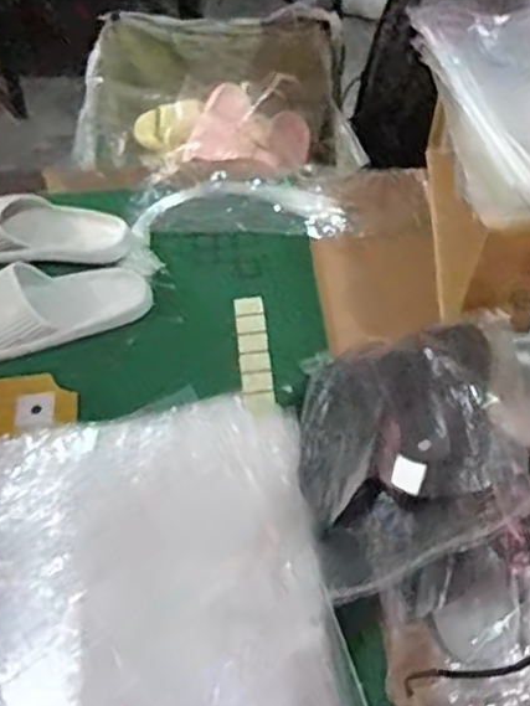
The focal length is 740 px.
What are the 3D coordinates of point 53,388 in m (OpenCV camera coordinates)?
(-0.252, 0.044, 0.928)

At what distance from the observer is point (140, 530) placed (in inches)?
31.02

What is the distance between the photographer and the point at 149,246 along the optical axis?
104.9 centimetres

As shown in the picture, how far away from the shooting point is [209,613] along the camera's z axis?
2.414 feet

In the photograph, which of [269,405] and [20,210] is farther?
[20,210]

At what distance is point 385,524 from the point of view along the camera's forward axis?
2.335 feet

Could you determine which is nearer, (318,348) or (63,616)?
(63,616)

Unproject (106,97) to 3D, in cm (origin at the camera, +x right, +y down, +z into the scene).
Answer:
(-26.3, -42.9, 129.6)

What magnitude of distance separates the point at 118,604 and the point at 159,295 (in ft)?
1.317

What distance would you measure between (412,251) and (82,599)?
1.968ft

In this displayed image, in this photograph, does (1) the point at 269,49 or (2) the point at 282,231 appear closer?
(2) the point at 282,231

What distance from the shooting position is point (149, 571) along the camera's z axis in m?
0.762

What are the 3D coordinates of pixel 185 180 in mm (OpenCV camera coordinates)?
(-112, -248, 1094)

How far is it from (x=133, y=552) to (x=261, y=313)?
0.355 m

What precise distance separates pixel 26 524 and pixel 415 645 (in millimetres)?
411

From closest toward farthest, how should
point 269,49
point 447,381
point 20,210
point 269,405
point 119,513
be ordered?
point 447,381 < point 119,513 < point 269,405 < point 20,210 < point 269,49

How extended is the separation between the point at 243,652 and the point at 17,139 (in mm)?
1693

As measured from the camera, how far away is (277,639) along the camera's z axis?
2.347 ft

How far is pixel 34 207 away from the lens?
3.402ft

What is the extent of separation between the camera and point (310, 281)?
100.7cm

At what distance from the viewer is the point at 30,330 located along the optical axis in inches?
37.70

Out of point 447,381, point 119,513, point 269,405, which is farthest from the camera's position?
point 269,405

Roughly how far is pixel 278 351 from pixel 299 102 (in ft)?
1.900
